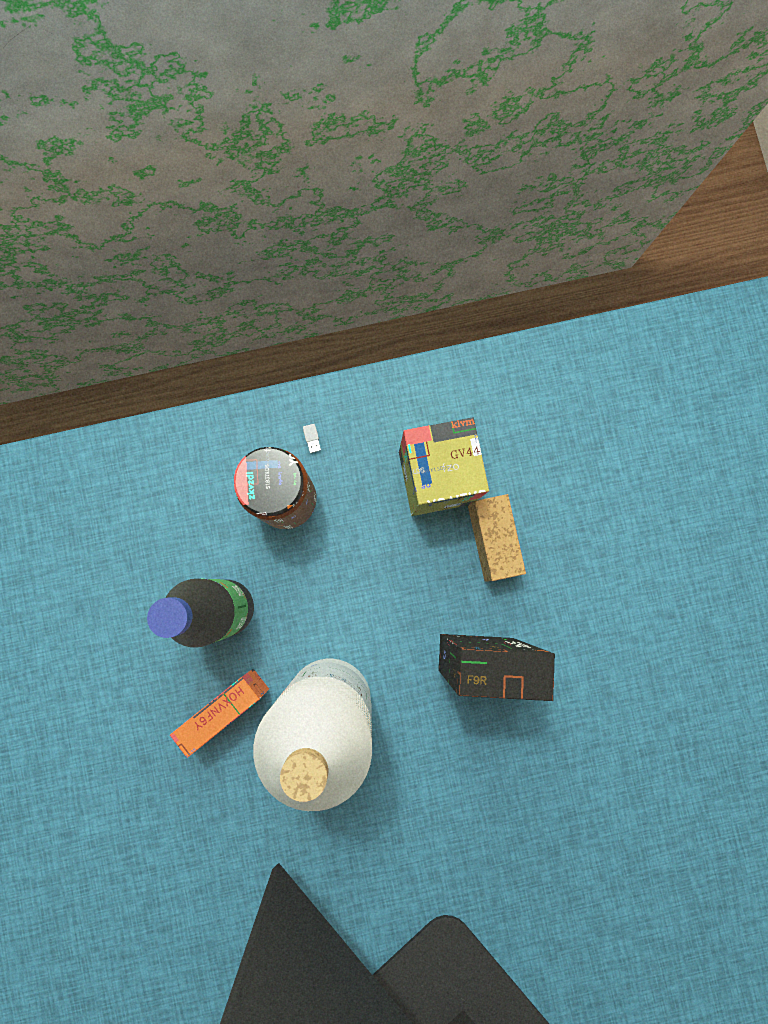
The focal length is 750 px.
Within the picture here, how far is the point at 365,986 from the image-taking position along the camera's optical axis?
0.659 meters

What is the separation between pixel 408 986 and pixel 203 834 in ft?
0.840

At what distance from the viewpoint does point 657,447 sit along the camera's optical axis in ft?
2.686

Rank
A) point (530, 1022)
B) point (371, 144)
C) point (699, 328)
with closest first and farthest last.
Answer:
point (530, 1022)
point (699, 328)
point (371, 144)

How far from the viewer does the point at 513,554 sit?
751 millimetres

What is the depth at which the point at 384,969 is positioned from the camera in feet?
2.469

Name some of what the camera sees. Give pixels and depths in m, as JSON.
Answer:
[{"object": "jar", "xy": [275, 488], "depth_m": 0.663}]

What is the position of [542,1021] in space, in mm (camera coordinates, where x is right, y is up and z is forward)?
(159, -511, 750)

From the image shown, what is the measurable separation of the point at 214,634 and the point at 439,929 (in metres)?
0.393

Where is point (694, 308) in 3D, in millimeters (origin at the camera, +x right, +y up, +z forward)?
(346, 227, 835)

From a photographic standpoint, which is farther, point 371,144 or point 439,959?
point 371,144

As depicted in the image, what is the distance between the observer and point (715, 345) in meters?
0.831

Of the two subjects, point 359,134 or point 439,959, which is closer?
point 439,959

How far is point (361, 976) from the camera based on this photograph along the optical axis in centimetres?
66.8

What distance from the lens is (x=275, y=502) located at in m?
0.662

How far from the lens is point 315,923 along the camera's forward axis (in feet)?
2.191

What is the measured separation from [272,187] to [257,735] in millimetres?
702

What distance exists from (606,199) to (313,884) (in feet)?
3.545
